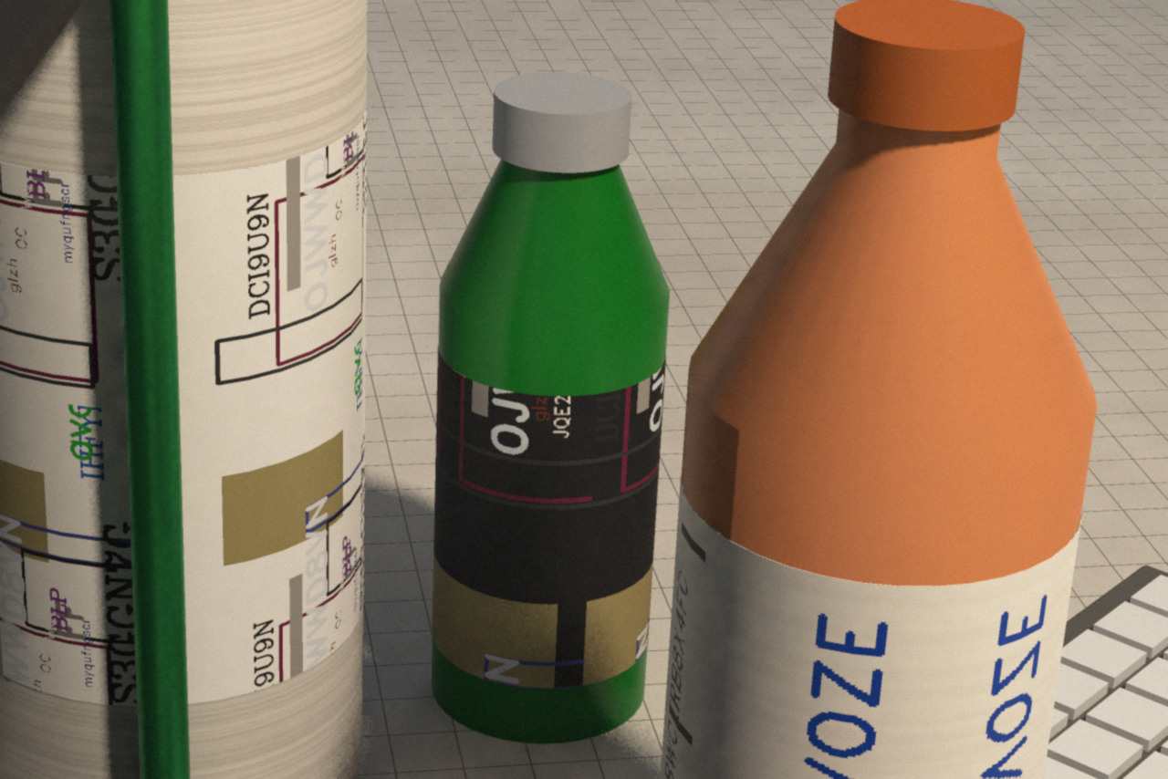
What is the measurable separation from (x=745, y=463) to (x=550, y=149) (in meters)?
0.143

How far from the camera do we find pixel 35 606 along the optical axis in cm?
48.9

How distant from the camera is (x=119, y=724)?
496 mm

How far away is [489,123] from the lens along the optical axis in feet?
3.196

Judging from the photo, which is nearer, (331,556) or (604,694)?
(331,556)

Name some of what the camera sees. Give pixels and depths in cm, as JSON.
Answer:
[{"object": "bottle", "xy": [548, 426], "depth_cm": 52.7}]

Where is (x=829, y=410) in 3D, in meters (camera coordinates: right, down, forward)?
(0.039, 0.003, 0.379)

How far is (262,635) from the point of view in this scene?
1.632ft

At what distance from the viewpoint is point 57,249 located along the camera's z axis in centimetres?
45.4

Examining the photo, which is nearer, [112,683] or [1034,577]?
[1034,577]

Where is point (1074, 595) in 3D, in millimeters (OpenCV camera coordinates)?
(130, 54, 637)

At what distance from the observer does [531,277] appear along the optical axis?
20.39 inches

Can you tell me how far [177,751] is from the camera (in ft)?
1.597

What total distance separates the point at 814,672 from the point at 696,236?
19.09 inches

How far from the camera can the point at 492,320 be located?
0.521m

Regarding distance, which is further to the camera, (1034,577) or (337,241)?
(337,241)

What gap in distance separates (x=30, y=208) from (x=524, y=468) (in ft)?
0.430

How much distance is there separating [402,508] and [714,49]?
470mm
